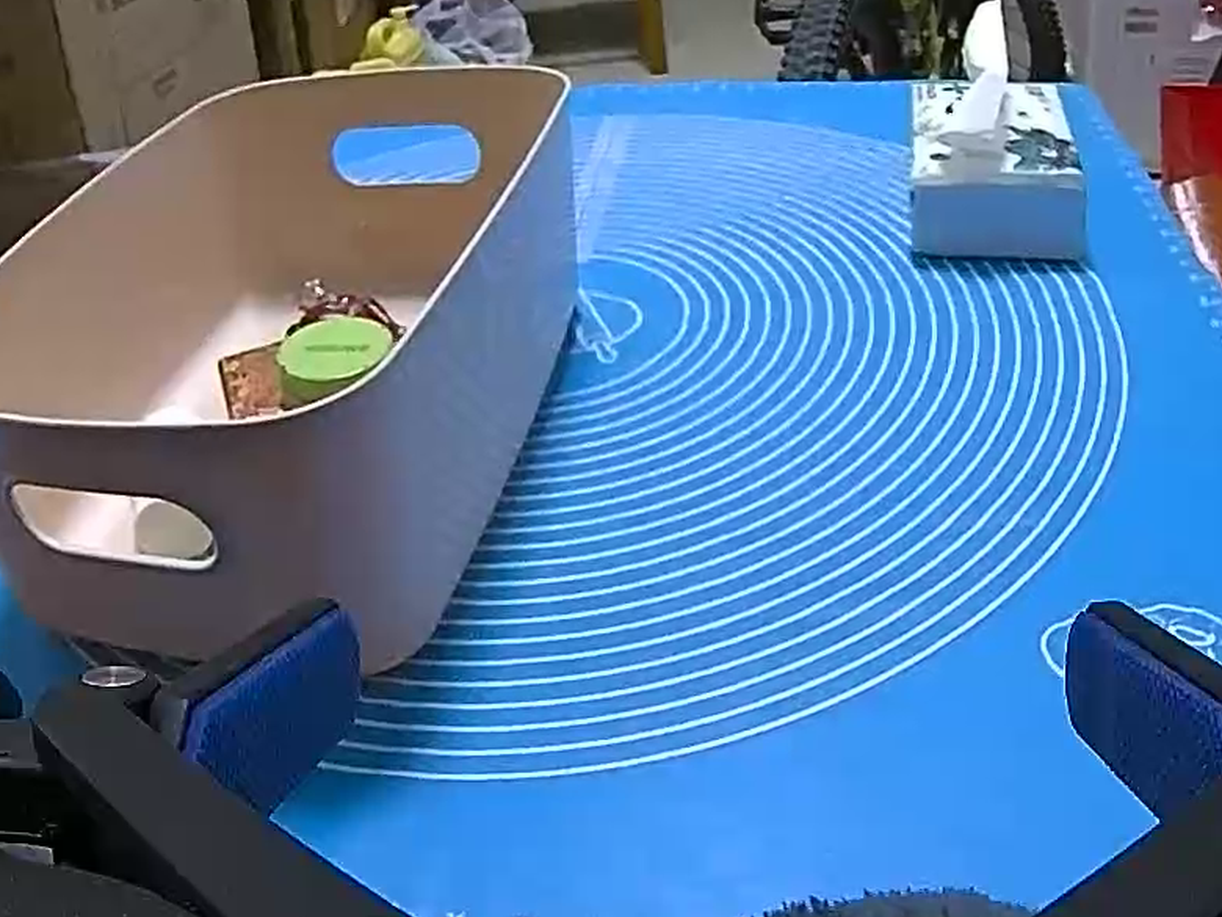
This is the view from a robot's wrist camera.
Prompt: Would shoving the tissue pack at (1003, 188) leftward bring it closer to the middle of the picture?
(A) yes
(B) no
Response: (A) yes

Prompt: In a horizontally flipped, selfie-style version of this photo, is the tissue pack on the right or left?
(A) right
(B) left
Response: (B) left

